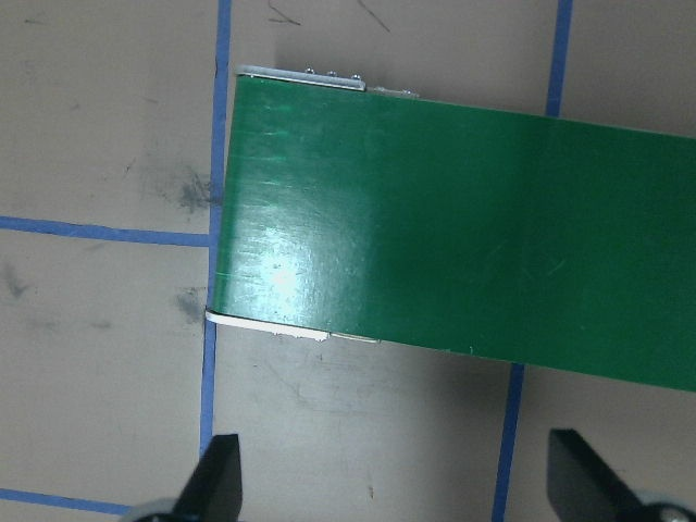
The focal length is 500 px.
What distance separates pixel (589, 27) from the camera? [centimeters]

35.1 cm

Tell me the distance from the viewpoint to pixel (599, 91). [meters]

0.356 m

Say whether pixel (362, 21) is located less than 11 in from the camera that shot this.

nope

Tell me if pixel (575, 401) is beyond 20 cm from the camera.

yep

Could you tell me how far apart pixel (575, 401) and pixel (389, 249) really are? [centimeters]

20.2 cm

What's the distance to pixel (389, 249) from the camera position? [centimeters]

31.3 cm

